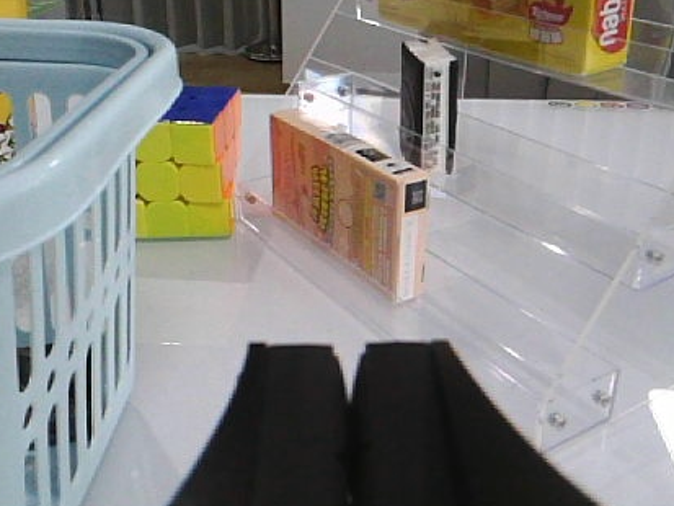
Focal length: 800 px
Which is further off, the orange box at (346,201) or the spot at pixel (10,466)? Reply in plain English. Of the orange box at (346,201) and the spot at pixel (10,466), the one with the larger depth is the orange box at (346,201).
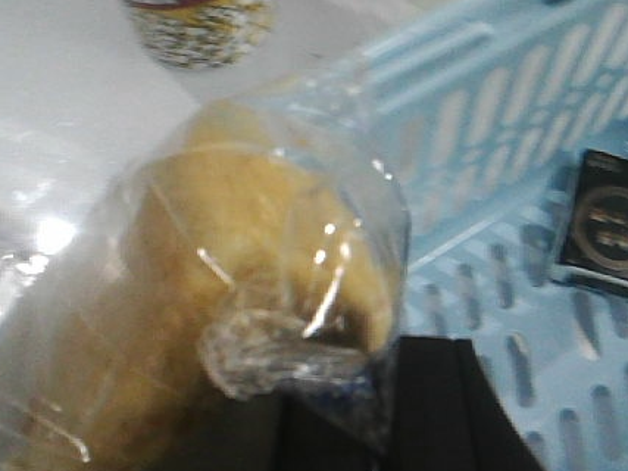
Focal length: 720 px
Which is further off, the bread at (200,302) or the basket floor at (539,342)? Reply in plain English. Of the bread at (200,302) and the basket floor at (539,342), the one with the larger depth is the basket floor.
